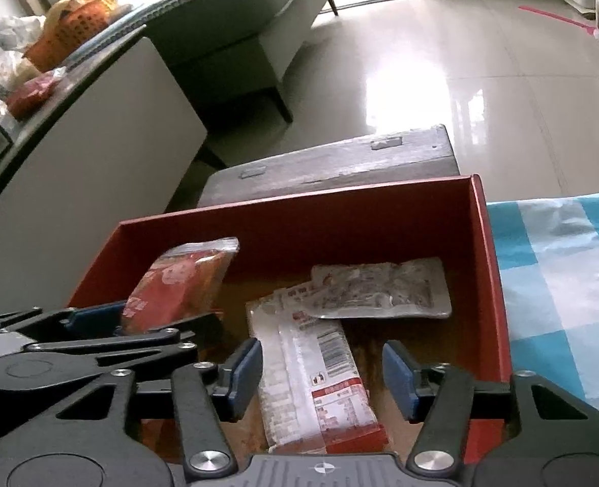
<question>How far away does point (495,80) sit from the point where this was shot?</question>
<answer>Approx. 30.6 in.</answer>
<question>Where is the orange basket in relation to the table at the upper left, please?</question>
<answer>The orange basket is on top of the table.</answer>
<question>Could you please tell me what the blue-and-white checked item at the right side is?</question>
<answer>A checked cloth</answer>
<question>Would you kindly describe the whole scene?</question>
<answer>A dark gripper reaches over an open reddish box holding several plastic packets, including one with a barcode. A blue-and-white checked surface is on the right, and a table with a basket and bags is at the upper left. Behind them is a shiny tiled floor reflecting bright light.</answer>
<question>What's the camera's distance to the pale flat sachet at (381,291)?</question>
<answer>Approx. 8.9 in.</answer>
